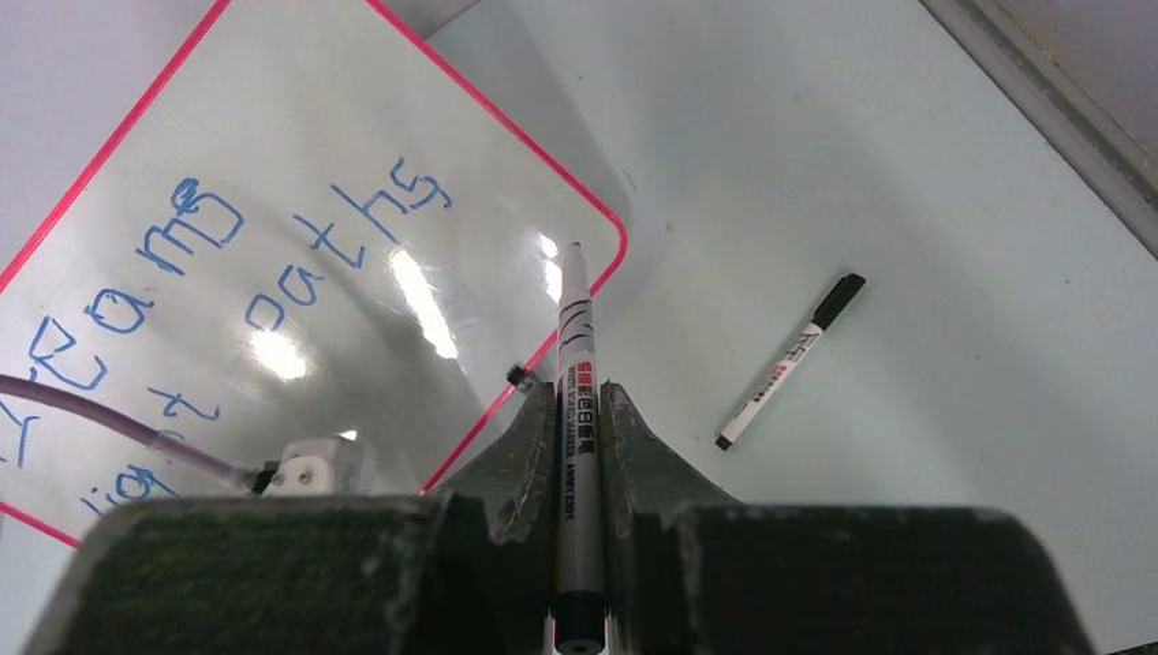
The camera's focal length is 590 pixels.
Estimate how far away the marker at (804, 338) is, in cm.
37.8
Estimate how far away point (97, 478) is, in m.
0.395
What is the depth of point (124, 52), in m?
0.363
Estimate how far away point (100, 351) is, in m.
0.378
